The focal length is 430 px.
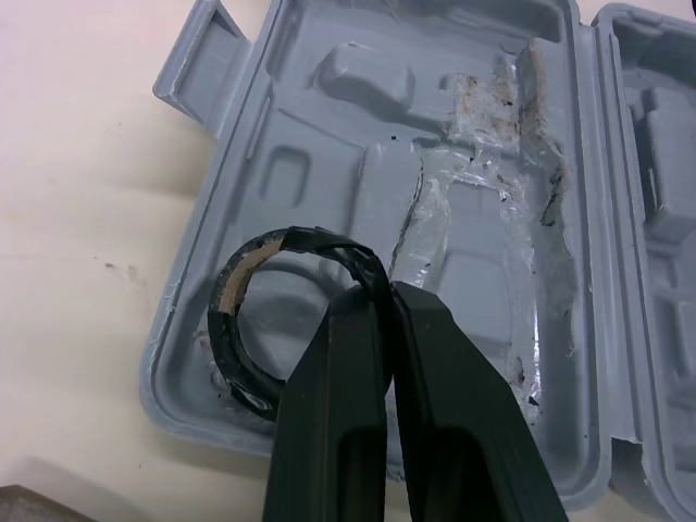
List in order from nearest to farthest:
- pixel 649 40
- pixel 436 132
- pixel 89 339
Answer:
pixel 89 339 < pixel 436 132 < pixel 649 40

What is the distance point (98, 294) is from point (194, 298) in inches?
1.37

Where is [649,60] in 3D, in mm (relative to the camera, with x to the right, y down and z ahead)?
(129, -87, 178)

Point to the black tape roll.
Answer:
[220, 332]

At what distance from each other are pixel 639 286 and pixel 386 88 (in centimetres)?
10.5

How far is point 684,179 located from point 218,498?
0.179 metres

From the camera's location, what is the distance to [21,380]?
0.111m

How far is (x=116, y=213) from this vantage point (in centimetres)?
13.2

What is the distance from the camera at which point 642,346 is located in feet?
0.402

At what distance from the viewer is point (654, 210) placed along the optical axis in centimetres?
14.5

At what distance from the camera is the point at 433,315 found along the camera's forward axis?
7.9cm

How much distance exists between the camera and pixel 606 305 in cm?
12.9

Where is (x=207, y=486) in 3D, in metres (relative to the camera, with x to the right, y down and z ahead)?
(-0.034, 0.054, 0.103)

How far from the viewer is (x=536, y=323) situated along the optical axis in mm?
126

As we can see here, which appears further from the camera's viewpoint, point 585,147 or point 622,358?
point 585,147

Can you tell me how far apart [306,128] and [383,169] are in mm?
29

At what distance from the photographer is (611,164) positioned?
150mm
